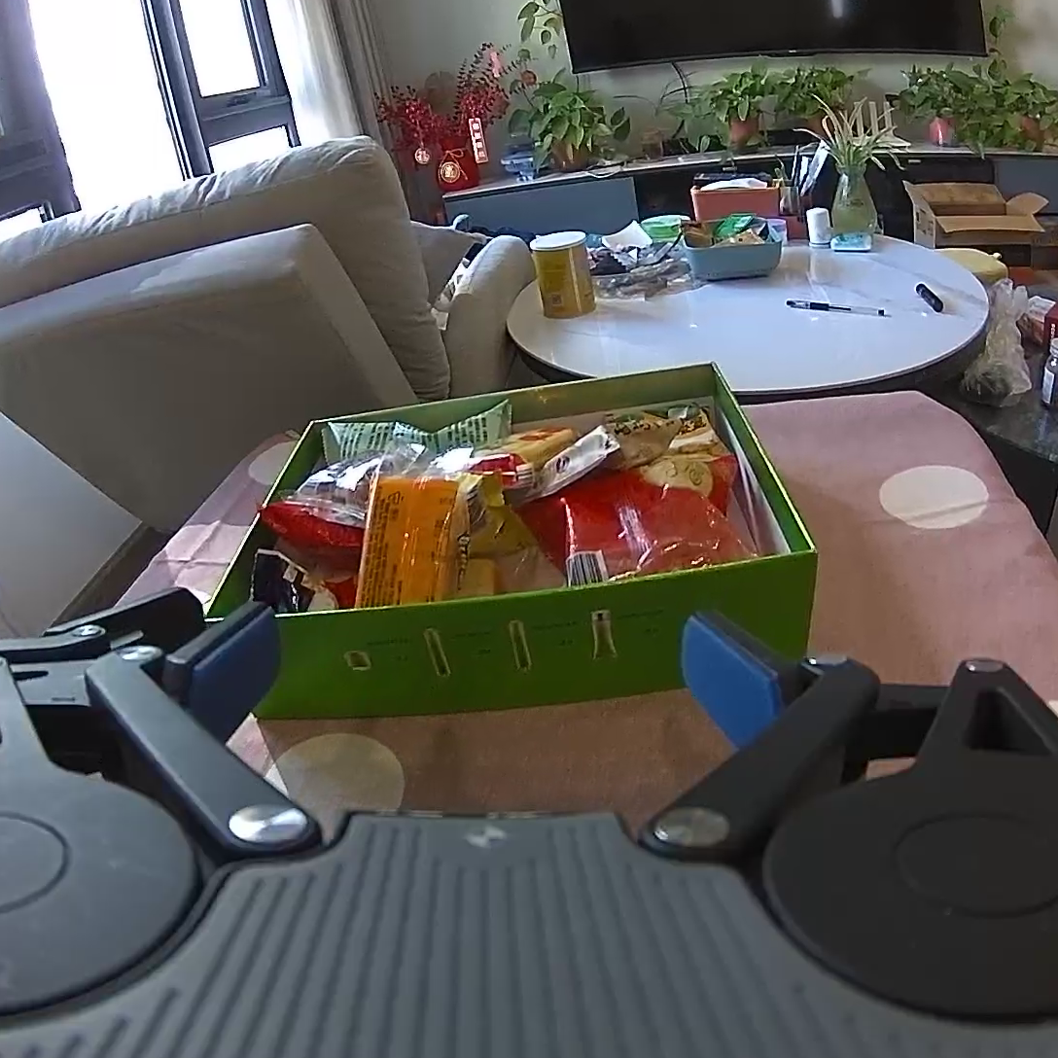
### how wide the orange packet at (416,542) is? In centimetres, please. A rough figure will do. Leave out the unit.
5

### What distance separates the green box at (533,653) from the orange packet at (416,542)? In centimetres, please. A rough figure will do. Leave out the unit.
7

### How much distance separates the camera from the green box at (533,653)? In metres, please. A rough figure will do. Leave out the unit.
0.30

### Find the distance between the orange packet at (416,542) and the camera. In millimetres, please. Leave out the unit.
317

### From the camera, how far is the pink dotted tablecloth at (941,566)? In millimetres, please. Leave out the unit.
325

